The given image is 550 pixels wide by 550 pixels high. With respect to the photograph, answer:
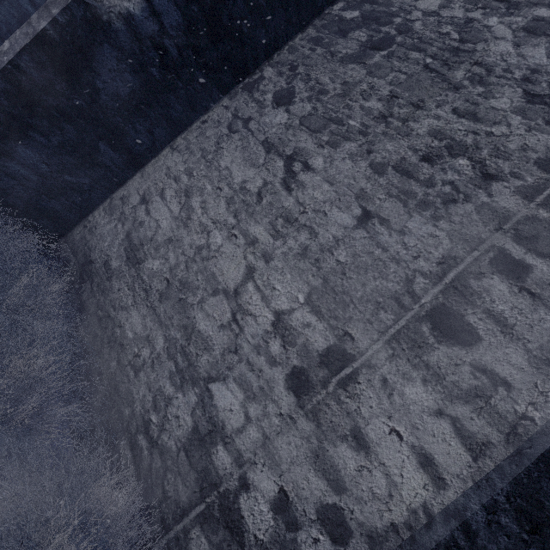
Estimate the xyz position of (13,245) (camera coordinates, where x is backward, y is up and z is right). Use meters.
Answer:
(-2.48, 0.27, -2.36)

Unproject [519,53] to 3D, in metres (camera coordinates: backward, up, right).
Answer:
(-2.08, 1.67, 1.85)

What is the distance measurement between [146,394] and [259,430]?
951 millimetres

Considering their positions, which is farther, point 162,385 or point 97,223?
point 97,223

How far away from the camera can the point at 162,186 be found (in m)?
2.90

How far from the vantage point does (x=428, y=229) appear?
1836mm

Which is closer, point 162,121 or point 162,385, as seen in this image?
point 162,385

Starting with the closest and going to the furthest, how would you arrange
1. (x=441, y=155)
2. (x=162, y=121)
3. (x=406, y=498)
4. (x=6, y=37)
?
(x=406, y=498)
(x=441, y=155)
(x=162, y=121)
(x=6, y=37)

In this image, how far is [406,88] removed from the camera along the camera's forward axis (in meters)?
2.31

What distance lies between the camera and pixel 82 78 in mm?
2354

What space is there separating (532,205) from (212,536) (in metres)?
2.76

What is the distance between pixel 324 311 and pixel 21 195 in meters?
3.09

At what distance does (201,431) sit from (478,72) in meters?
3.36

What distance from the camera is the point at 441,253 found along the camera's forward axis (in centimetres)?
176

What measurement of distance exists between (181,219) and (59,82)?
4.73 ft

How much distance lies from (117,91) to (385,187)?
2564mm

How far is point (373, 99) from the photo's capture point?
7.82 ft

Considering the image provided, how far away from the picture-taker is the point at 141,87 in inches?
104

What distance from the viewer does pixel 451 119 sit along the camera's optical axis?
2.07m

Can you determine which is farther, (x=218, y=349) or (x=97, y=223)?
(x=97, y=223)

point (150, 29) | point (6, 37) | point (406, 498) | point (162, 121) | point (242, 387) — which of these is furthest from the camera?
point (6, 37)

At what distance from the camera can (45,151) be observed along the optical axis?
255 centimetres

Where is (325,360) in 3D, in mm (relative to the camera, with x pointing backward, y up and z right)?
(-1759, -547, 322)
